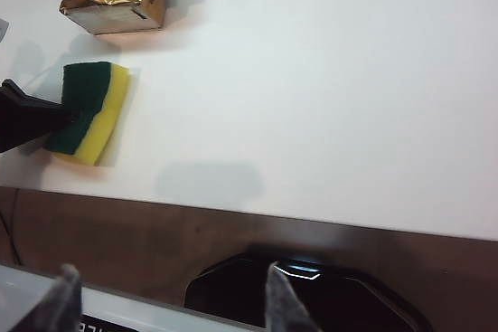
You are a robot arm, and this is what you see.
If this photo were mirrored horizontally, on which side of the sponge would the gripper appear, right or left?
left
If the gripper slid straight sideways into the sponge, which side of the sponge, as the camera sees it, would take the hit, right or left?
right
